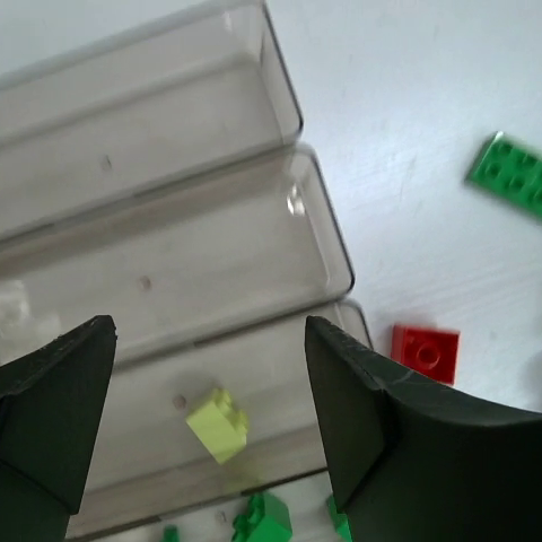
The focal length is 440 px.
Sideways bump of the dark green brick at x=509, y=169 with the gripper: leading edge is left or right, camera view? Answer: right
If the camera had to dodge the dark green brick at x=509, y=169, which way should it dodge, left or right? Answer: left
Turn the image a quarter turn counterclockwise. Which of the dark green brick at x=509, y=169 or the small red square brick at x=427, y=350 would then be further right? Answer: the small red square brick
